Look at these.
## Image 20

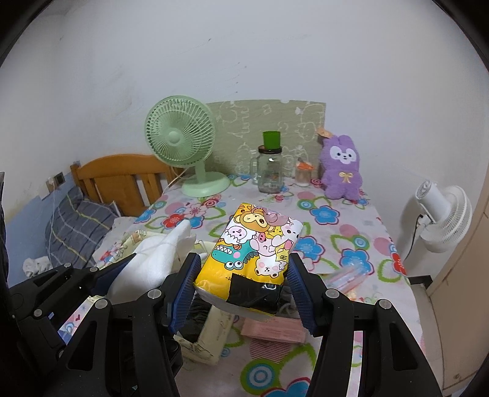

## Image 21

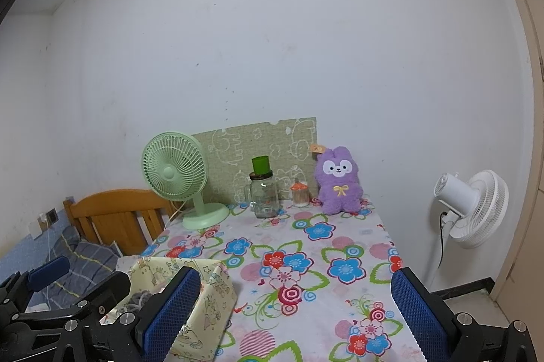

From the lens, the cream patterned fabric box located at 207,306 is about 29.6 cm away.
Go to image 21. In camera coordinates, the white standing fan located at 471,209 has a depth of 59.9 cm.
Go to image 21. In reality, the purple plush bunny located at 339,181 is 13.0 cm wide.
